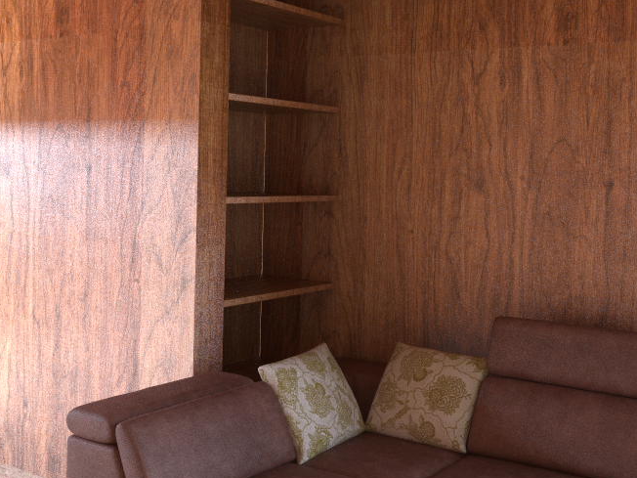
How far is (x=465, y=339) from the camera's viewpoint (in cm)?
341

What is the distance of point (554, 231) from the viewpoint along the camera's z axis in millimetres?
3158

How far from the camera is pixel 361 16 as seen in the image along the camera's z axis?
362 cm

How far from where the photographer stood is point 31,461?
12.1 ft

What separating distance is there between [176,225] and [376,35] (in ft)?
3.87

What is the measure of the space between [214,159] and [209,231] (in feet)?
0.84

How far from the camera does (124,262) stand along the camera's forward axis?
3315mm

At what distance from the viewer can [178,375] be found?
3.17m

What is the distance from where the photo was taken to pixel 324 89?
376 centimetres

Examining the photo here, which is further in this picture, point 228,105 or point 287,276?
point 287,276

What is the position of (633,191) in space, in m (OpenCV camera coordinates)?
(1.11, -0.17, 2.97)

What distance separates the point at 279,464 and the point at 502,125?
1.48m

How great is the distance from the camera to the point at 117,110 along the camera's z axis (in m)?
3.30

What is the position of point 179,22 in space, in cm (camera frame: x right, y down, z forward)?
(-49, -77, 309)

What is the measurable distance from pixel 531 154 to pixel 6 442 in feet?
8.11

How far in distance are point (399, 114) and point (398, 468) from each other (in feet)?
4.72

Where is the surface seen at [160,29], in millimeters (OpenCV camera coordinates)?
(-567, -754, 3147)

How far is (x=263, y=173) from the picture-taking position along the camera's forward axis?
3.98m

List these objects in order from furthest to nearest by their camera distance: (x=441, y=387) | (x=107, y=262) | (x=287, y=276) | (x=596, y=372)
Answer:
(x=287, y=276)
(x=107, y=262)
(x=441, y=387)
(x=596, y=372)

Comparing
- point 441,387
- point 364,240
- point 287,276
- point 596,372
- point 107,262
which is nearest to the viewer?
point 596,372

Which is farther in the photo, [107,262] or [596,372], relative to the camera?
[107,262]

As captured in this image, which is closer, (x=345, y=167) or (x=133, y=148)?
(x=133, y=148)

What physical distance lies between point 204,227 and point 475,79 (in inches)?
46.6
